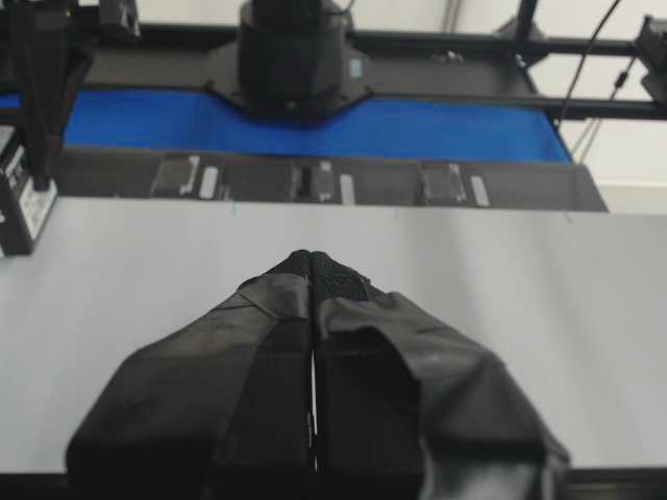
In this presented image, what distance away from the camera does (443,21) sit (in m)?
1.690

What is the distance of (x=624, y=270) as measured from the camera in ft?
1.188

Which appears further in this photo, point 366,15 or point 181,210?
point 366,15

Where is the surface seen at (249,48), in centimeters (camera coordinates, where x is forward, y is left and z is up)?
(74.2, 8.1, 22.1)

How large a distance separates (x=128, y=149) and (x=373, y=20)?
1.228 m

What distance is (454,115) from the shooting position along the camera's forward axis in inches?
30.45

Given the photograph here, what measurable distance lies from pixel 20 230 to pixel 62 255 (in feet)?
0.080

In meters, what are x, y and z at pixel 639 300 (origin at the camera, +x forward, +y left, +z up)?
(0.346, -0.167, -0.029)

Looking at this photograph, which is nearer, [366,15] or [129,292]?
[129,292]

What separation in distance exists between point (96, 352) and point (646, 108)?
0.753m

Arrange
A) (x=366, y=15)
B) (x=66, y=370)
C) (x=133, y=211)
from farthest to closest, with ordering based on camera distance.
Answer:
(x=366, y=15) → (x=133, y=211) → (x=66, y=370)

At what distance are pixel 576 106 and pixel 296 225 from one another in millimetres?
567

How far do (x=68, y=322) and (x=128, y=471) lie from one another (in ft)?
0.855

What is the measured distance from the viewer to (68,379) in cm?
29.0

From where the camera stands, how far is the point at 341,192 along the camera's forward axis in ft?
1.597

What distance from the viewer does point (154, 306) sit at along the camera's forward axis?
323 millimetres

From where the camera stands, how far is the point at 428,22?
1691 mm

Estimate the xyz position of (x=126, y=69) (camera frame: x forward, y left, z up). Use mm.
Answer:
(812, 239, 216)

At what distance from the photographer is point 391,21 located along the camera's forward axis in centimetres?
168.5

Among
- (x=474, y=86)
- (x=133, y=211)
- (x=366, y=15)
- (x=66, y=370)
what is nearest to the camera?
(x=66, y=370)

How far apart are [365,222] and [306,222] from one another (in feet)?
0.110

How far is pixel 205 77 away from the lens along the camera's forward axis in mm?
786

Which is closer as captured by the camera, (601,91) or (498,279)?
(498,279)
